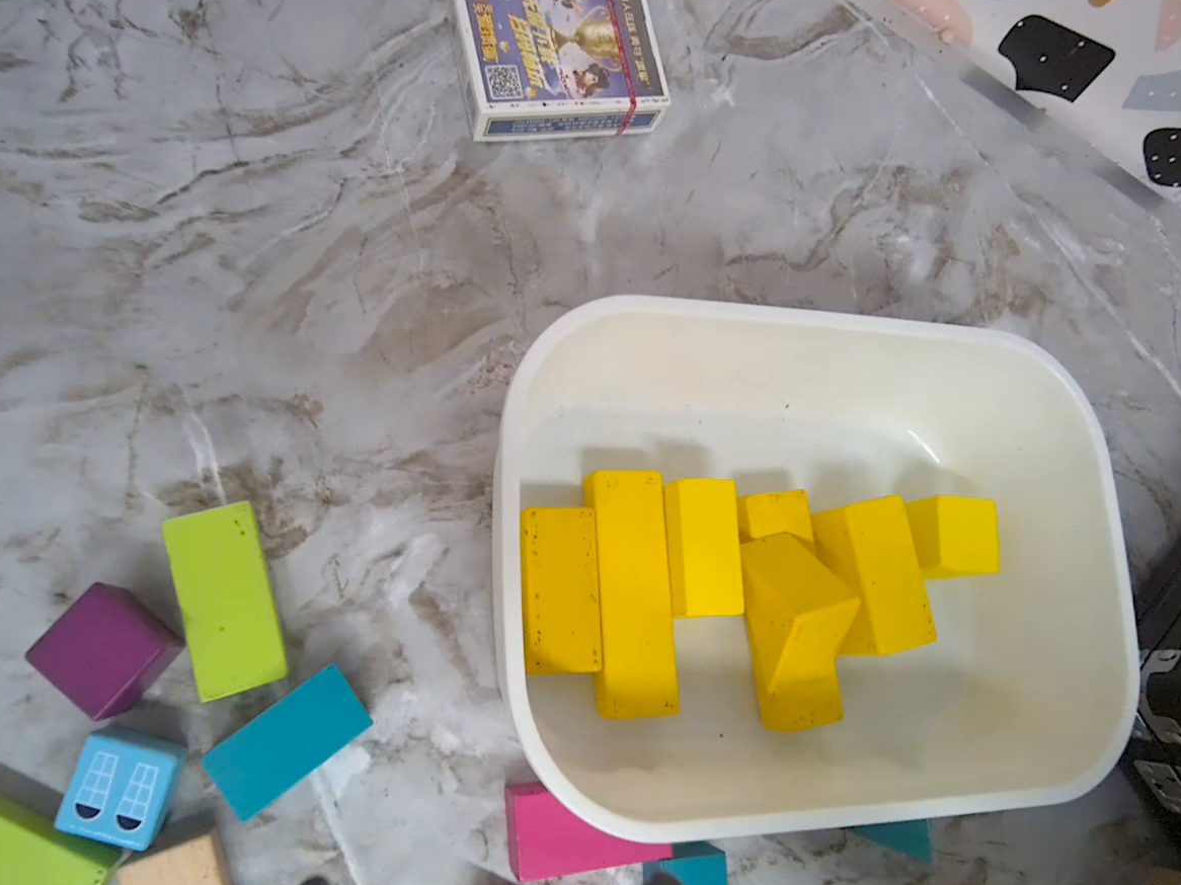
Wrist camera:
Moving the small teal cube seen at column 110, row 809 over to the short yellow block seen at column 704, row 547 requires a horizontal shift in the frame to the right.
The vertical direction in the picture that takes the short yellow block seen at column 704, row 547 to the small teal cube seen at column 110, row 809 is down.
